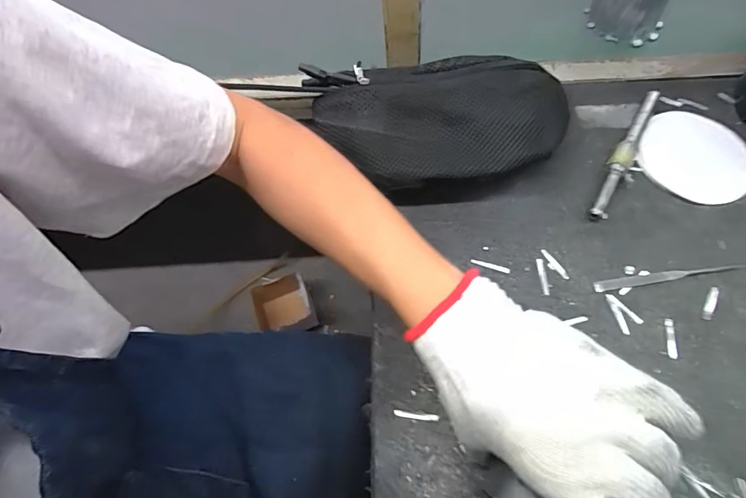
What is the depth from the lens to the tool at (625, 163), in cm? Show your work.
Opposite edges: (657, 90), (592, 220)
True span across the line of sight ≈ 15.7 cm
Span in the image = √((657 − 592)² + (220 − 90)²) = 145 px
Focal length ≈ 430 px
Depth = focal length × true span / span in the image = 430 × 15.7 / 145 = 46.6 cm
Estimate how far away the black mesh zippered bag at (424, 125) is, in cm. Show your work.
Opposite edges: (315, 132), (566, 94)
True span across the line of sight ≈ 25.9 cm
Span in the image = √((566 − 315)² + (132 − 94)²) = 254 px
Depth = focal length × true span / span in the image = 430 × 25.9 / 254 = 43.8 cm
